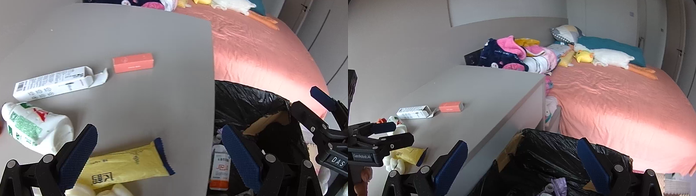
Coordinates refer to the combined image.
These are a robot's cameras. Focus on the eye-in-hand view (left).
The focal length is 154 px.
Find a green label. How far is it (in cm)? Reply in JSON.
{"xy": [36, 127], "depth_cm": 13.1}
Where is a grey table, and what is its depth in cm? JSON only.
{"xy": [115, 32], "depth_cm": 32.7}
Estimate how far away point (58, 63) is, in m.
0.250
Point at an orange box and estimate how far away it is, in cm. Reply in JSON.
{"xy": [133, 62], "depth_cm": 24.2}
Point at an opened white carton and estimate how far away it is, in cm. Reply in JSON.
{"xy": [53, 83], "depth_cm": 18.8}
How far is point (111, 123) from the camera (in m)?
0.190
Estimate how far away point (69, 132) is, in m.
0.153
